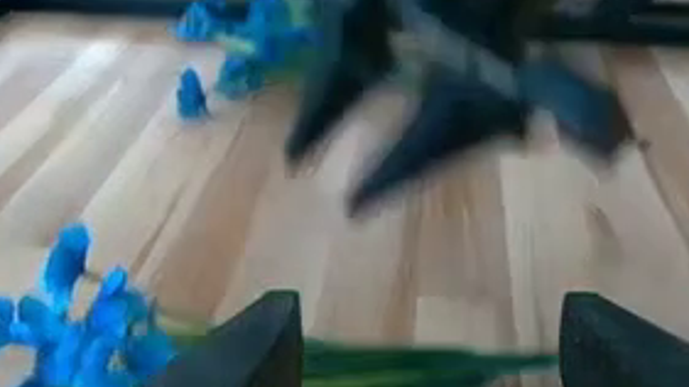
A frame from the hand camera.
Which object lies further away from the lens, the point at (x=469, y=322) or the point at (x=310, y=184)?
As for the point at (x=469, y=322) and the point at (x=310, y=184), the farther away is the point at (x=310, y=184).
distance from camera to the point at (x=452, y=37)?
The depth of the point at (x=452, y=37) is 31.6 cm.
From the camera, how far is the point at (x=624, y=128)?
The distance between the lens and the point at (x=624, y=128) is 29.1 cm.
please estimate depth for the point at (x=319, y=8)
The camera's distance to the point at (x=319, y=8) comes out to 34.9 cm.
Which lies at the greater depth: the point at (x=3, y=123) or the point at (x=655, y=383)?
When the point at (x=3, y=123) and the point at (x=655, y=383) are compared by camera distance, the farther is the point at (x=3, y=123).
